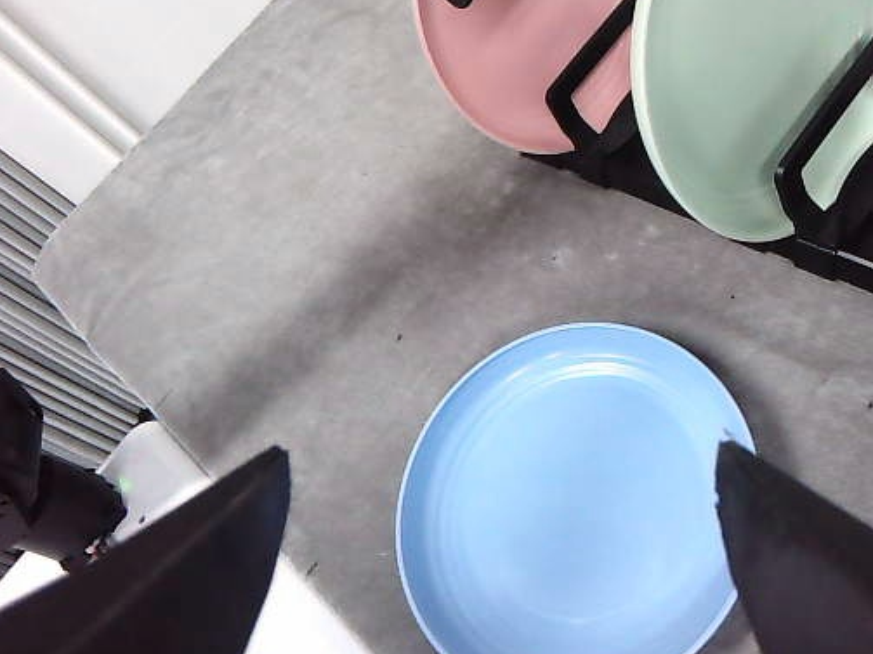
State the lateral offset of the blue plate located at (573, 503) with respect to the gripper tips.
4 cm right
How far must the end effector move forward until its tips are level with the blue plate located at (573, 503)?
approx. 25 cm
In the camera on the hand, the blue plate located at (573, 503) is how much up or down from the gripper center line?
19 cm down
